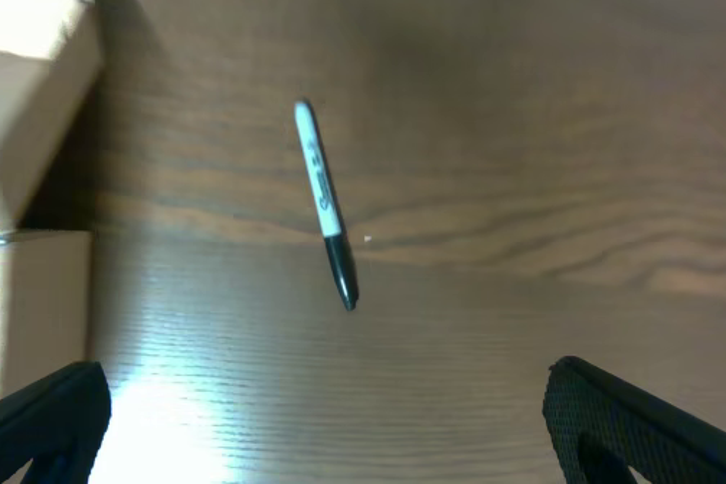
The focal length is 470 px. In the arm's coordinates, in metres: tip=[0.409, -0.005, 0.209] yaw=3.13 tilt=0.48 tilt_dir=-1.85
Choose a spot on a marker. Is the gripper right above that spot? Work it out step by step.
Marker: at (330, 223)
Where the gripper would land: (277, 284)
Offset right in the image: about 0.034 m
Offset up in the image: about 0.040 m
Image right, in the arm's axes = (cos(yaw), sin(yaw)) = (cos(3.13), sin(3.13)) = (-1.000, 0.012)
Image up, in the arm's axes = (-sin(yaw), cos(yaw)) = (-0.012, -1.000)
Move = offset right * image right + offset up * image up = 0.034 * (-1.000, 0.012) + 0.040 * (-0.012, -1.000) = (-0.034, -0.040) m
New position = tip + move = (0.409, -0.005) + (-0.034, -0.040) = (0.375, -0.045) m
Length of the move = sqrt((-0.034)^2 + (-0.040)^2) = 0.052 m
Lined up (within 0.02 m)? 0.052 >= 0.02, so no
